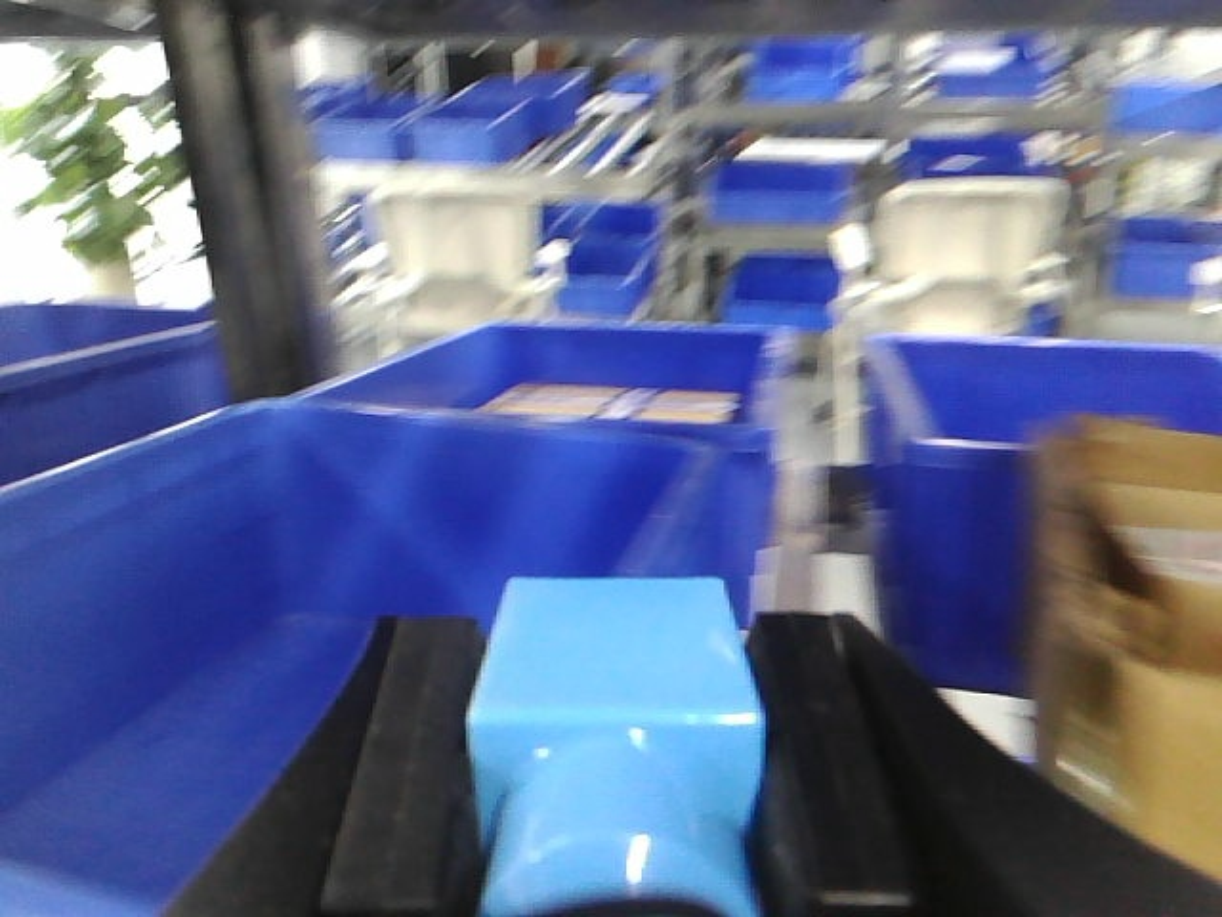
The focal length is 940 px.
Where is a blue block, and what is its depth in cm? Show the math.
Position in the image: (617, 717)
Edge pixels: (470, 747), (762, 747)
Span in pixels = 762 - 470 = 292 px
Actual span ≈ 2.8 cm
Depth = focal length × actual span / span in pixels = 940 × 2.8 / 292 = 9.0 cm
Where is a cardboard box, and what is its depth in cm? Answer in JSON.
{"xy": [1127, 648], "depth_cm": 27.2}
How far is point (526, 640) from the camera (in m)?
0.104
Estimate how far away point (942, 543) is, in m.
0.584
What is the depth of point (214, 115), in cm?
80.0
